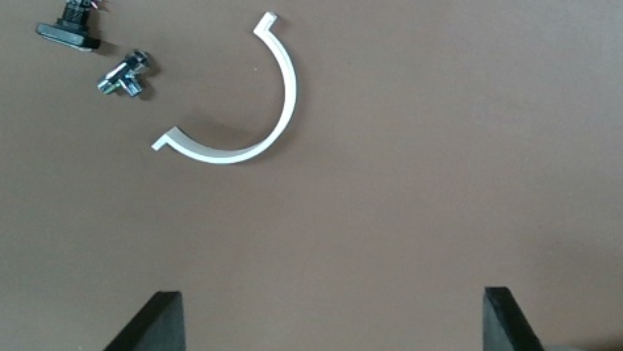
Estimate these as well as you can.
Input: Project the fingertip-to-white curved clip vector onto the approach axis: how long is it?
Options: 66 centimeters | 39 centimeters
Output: 39 centimeters
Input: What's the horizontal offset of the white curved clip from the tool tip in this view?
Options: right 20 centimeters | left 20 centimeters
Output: left 20 centimeters
